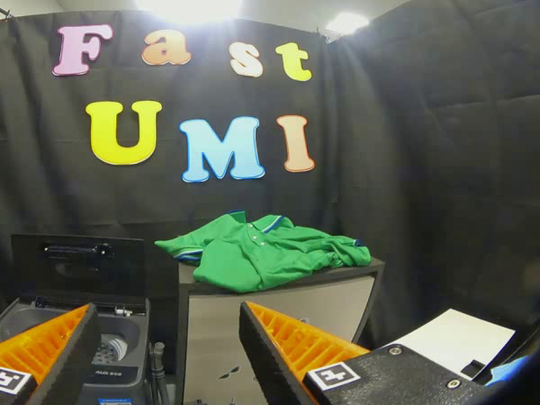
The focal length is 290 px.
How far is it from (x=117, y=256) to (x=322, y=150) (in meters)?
1.137

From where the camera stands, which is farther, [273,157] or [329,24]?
[329,24]

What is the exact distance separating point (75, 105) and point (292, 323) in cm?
128.5

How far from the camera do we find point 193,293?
0.440m

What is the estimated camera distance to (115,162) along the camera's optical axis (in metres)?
1.087

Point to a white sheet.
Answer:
[458, 340]

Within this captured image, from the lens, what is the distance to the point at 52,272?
1.950 ft

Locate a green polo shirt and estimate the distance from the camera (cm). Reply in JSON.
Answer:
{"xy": [265, 252], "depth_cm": 55.8}

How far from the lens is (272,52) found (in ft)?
4.557

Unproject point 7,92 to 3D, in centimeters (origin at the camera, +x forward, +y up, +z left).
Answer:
(74.6, 51.9, 100.8)

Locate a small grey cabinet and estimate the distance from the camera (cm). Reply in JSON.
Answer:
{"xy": [220, 363], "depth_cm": 50.8}

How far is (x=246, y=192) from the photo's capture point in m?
1.308

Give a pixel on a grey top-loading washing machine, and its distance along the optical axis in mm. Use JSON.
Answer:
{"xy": [116, 399], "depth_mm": 443}

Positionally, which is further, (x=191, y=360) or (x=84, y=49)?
(x=84, y=49)

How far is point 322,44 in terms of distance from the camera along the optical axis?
1.526 metres

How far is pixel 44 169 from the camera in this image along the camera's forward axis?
3.005ft

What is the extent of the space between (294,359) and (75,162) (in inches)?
47.95

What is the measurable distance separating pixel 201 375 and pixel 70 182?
97.3 centimetres

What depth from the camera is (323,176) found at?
1.464m

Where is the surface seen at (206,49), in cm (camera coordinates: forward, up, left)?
(123.8, 85.8, 25.5)
